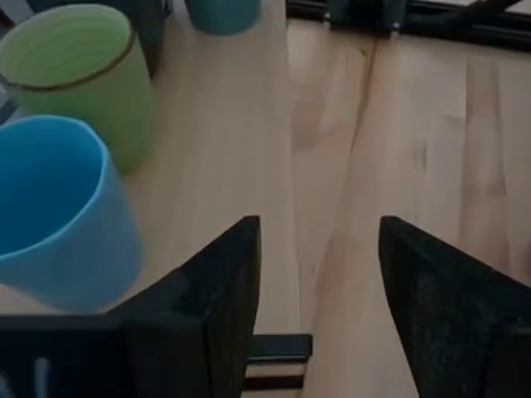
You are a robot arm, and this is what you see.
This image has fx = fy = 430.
Q1. If the two vertical halves of the frame changed places, would the blue mug @ (26, 212) be found to the left of the centre line?
A1. no

Q2. If you kept only the pixel columns with index above width / 2, would the green mug @ (65, 62) still be visible?
A2. no

Q3. Which way, left or right, should the robot turn its wrist to bring the green mug @ (65, 62) to the middle of the picture?
A3. left

